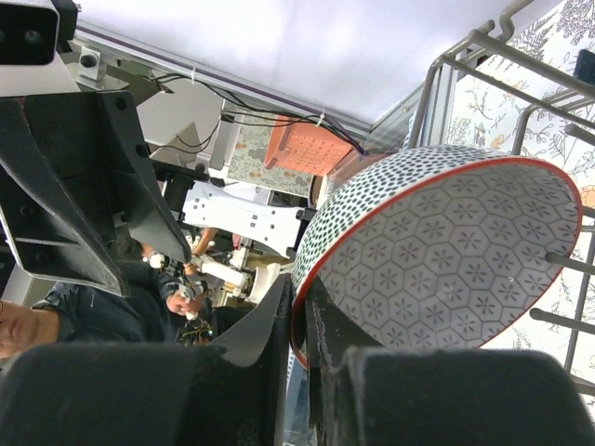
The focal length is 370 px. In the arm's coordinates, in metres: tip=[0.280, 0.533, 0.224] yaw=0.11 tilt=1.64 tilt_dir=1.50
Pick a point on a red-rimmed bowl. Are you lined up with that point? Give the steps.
Red-rimmed bowl: at (429, 246)
Going straight down, the gripper lands at: (457, 316)
Error right in the picture ~ 0.019 m, after correcting for the viewing angle (in raw pixels, the point is left of the landing spot)
Error up in the picture ~ 0.019 m
Picture right, in the arm's axes = (cos(yaw), sin(yaw)) = (cos(0.11), sin(0.11)) = (0.994, 0.110)
Picture up, in the arm's axes = (-sin(yaw), cos(yaw)) = (-0.110, 0.994)
Move = error right * picture right + error up * picture up = 0.019 * (0.994, 0.110) + 0.019 * (-0.110, 0.994) = (0.017, 0.021) m
New position = tip + move = (0.280, 0.533) + (0.017, 0.021) = (0.297, 0.554) m
Distance to move = sqrt(0.017**2 + 0.021**2) = 0.027 m
Lined up (within 0.02 m)? 0.027 >= 0.02, so no
